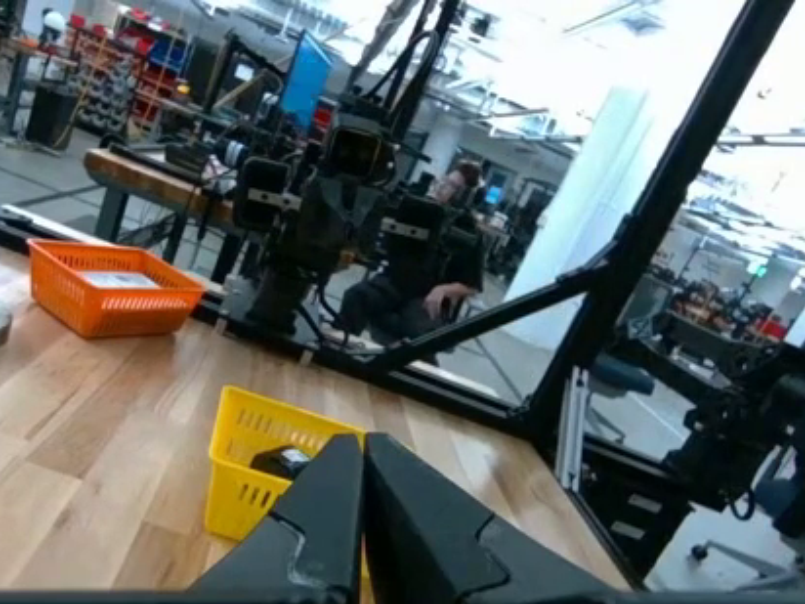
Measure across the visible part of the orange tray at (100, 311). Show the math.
Actual size ~ 16.5 cm
Edge pixels: (32, 285), (197, 300)
Apparent size = sqrt((197 - 32)**2 + (300 - 285)**2) = 166 px
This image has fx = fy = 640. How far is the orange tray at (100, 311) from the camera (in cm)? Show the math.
Distance = focal length * actual size / apparent size = 640 * 16.5 / 166 = 63.6 cm
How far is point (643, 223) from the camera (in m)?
0.744
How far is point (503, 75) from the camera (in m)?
4.332
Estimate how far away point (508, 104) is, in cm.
434.8
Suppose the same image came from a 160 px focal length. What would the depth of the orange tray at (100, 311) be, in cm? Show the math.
Distance = focal length * actual size / apparent size = 160 * 16.5 / 166 = 15.9 cm
